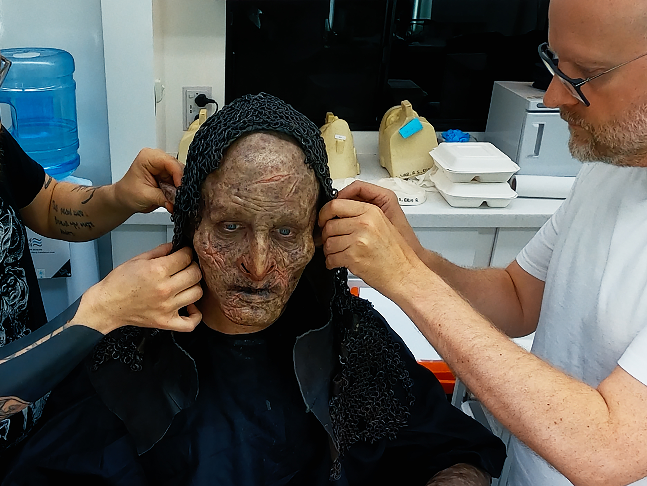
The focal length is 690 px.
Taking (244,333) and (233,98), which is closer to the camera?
(244,333)

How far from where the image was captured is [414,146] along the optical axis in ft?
9.90

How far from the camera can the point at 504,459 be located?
1301 millimetres

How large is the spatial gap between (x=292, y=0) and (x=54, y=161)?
1.23 metres

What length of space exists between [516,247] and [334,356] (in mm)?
1825

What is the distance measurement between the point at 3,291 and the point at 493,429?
1245 millimetres

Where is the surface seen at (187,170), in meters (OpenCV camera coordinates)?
(-0.23, -0.12, 1.14)

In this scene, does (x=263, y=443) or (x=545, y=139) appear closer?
(x=263, y=443)

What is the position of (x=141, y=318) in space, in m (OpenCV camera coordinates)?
(-0.28, 0.12, 1.02)

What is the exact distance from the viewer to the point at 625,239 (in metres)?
1.16

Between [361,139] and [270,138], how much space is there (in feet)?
7.60

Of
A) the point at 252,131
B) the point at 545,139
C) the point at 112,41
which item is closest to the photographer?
the point at 252,131

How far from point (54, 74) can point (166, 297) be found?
76.7 inches

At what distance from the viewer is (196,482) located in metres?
1.16

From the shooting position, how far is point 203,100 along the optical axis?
307 centimetres

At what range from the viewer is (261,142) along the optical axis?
1059 millimetres

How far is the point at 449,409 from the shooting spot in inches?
51.2

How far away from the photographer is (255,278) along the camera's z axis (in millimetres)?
1071

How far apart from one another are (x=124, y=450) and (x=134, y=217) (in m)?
1.52

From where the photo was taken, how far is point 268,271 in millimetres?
1072

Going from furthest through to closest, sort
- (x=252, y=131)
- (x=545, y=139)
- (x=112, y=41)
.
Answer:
(x=545, y=139)
(x=112, y=41)
(x=252, y=131)

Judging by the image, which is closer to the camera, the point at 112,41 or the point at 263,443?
the point at 263,443

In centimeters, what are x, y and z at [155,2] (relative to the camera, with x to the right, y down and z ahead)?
(-64, -91, 255)
